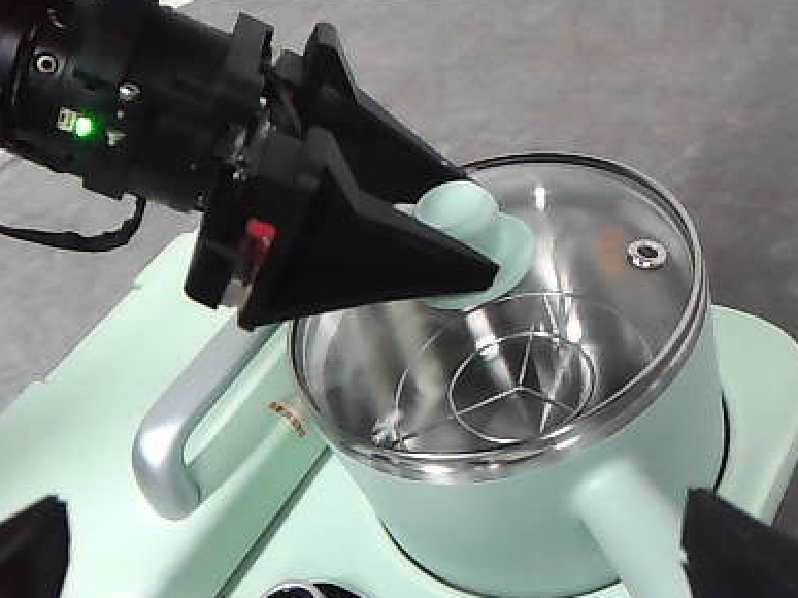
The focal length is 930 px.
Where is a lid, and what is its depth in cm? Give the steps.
Location: (438, 394)
Endpoints: (365, 459), (664, 192)
Apparent size = sqrt((664 - 365)^2 + (459 - 192)^2) = 401 px
Actual size: about 15.1 cm
Distance = focal length * actual size / apparent size = 930 * 15.1 / 401 = 35.0 cm
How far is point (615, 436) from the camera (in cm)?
29.4
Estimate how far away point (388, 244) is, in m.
0.285
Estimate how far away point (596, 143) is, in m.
0.626
